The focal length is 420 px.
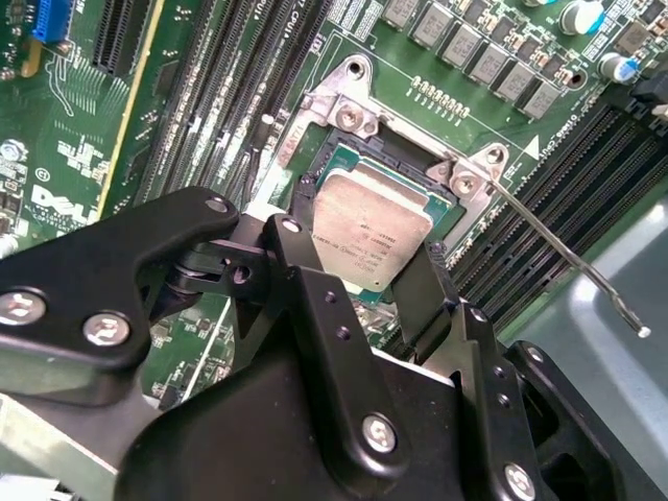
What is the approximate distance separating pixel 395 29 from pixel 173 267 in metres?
0.093

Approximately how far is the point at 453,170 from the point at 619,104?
0.051 metres

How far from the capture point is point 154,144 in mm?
140

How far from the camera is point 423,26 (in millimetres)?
116

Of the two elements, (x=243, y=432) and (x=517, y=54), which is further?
(x=517, y=54)

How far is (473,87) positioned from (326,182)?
5.6cm

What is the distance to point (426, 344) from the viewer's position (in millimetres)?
130

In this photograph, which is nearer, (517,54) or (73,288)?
(73,288)

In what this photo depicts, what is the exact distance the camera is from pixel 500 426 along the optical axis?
7.8 cm

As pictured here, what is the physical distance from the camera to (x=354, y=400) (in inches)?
2.59

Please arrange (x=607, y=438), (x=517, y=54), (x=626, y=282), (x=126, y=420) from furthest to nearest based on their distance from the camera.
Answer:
(x=626, y=282), (x=517, y=54), (x=607, y=438), (x=126, y=420)

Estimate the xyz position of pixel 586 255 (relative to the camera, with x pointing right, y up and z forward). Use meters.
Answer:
(0.100, -0.003, 0.161)

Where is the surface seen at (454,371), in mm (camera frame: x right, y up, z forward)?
(30, -30, 101)

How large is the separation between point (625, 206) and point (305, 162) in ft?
0.386

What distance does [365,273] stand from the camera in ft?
0.519

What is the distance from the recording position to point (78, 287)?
0.066 meters

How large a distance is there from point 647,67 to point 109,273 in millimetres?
153

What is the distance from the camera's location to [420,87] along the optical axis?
131 mm

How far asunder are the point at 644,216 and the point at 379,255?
101 millimetres

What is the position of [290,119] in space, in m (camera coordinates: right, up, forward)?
(-0.014, 0.042, 0.137)

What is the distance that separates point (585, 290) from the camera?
0.165m

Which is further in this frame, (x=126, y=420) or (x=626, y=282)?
(x=626, y=282)

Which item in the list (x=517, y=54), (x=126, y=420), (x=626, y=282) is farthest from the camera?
(x=626, y=282)
